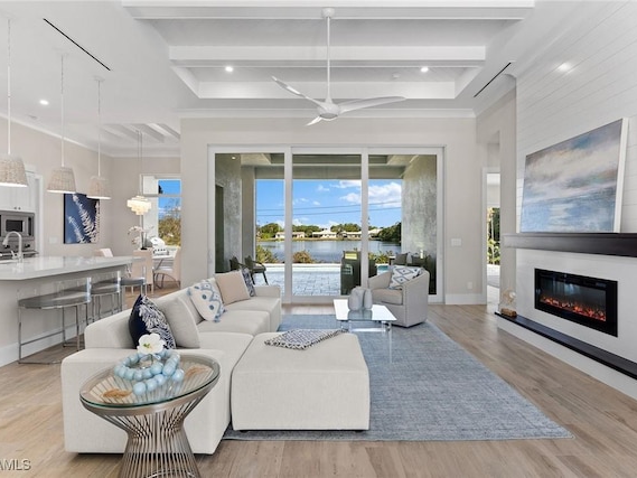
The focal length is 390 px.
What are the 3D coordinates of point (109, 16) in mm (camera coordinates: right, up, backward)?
(-1865, 1983, -3394)

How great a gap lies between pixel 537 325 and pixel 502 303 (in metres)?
0.78

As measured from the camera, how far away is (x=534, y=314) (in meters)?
4.45

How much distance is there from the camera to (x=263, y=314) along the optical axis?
12.7ft

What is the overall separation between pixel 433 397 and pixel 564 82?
11.1ft

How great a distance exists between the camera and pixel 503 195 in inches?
219

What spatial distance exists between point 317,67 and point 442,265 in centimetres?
373

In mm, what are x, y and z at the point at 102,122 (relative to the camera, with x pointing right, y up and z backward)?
(-3762, 2026, -6632)

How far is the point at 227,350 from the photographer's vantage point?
258 centimetres

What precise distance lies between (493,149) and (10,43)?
22.0ft

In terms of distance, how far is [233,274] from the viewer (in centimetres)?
446

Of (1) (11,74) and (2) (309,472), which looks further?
(1) (11,74)

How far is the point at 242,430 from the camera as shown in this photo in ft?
7.60

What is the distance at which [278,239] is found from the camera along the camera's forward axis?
6.55m

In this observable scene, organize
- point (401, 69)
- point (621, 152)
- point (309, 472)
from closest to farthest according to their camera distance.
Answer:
point (309, 472), point (621, 152), point (401, 69)

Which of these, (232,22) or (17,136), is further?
(17,136)

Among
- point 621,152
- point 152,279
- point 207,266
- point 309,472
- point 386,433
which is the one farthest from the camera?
point 152,279

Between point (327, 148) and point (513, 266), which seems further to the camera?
point (327, 148)

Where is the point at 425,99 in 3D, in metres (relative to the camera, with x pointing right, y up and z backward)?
(1.59, 2.08, -5.75)

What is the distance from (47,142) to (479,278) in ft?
26.8

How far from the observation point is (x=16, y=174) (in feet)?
11.8

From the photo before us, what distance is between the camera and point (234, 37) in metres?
4.33

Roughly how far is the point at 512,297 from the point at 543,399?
220 centimetres
